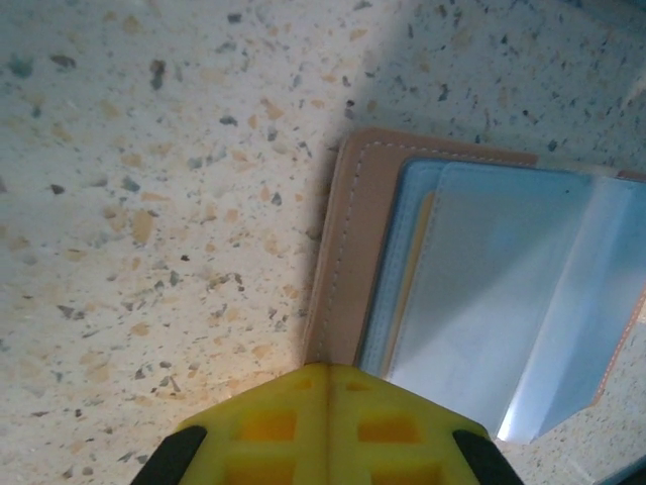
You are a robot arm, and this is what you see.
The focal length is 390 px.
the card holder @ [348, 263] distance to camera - 84 millimetres.
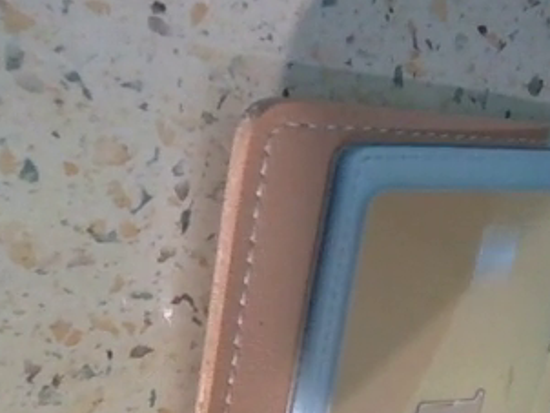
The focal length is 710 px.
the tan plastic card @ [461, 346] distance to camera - 115 millimetres.
